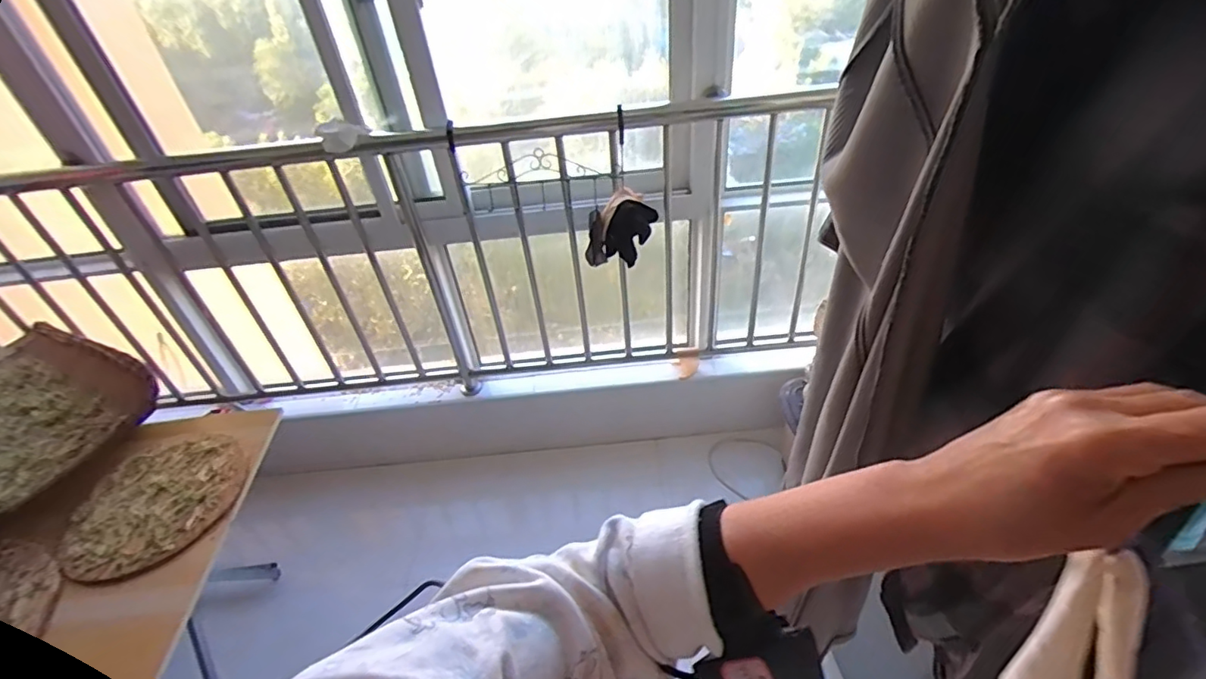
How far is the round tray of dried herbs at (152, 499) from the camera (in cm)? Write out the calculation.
Edge pixels: (64, 576), (235, 439)
Actual size: about 47.0 cm
Size in the image = sqrt((235 - 64)^2 + (576 - 439)^2) = 219 px
Focal length: about 570 px
Distance from the camera = focal length * actual size / size in the image = 570 * 47.0 / 219 = 122.3 cm
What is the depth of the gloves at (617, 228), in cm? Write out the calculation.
Edge pixels: (627, 189), (628, 268)
Actual size: about 20.6 cm
Size in the image = sqrt((628 - 627)^2 + (268 - 189)^2) = 79 px
Distance from the camera = focal length * actual size / size in the image = 570 * 20.6 / 79 = 148.6 cm
